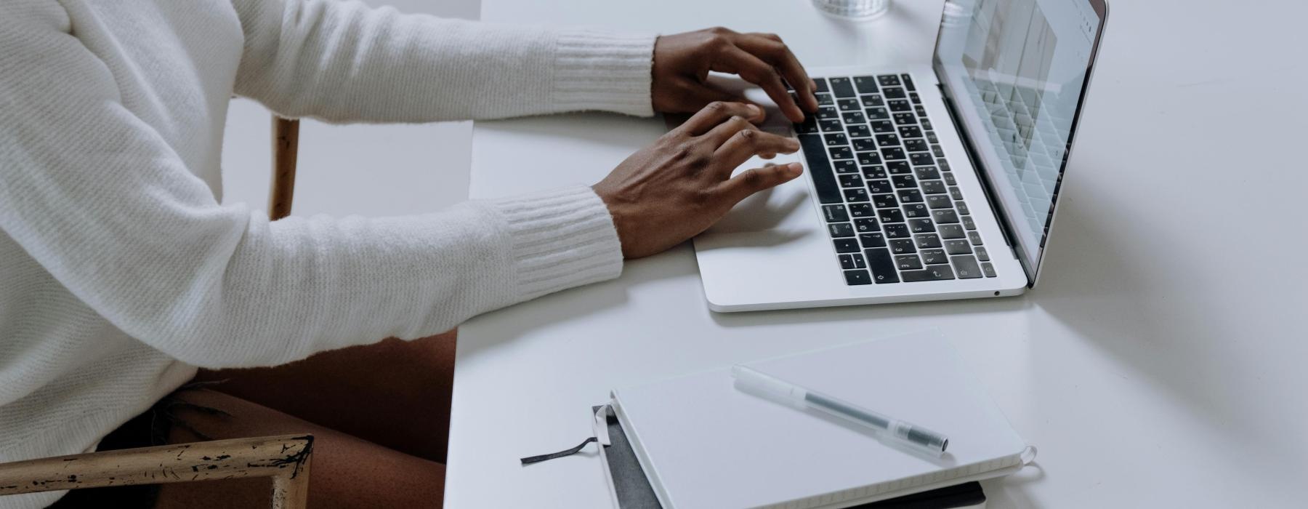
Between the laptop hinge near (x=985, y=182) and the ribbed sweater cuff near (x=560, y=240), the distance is 0.35 metres.
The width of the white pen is 0.01 metres.
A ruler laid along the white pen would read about 0.15 metres.
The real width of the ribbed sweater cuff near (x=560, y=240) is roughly 0.08 metres.
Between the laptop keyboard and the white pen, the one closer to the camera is the white pen.
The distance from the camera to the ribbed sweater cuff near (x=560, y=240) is 1.22 metres.
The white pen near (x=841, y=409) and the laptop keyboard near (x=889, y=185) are 0.29 metres apart.
